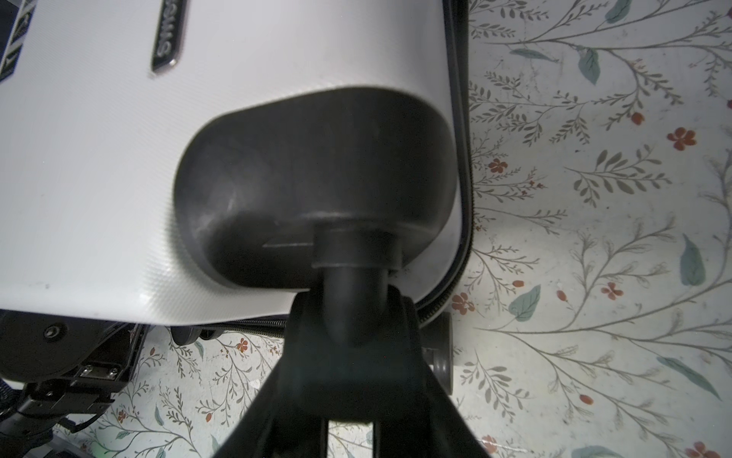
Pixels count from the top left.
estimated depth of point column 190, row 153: 0.071 metres
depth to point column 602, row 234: 0.208 metres
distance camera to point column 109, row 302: 0.080 metres
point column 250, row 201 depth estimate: 0.064 metres
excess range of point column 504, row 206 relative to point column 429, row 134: 0.176 metres
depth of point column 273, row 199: 0.062 metres
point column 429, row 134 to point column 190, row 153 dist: 0.064 metres
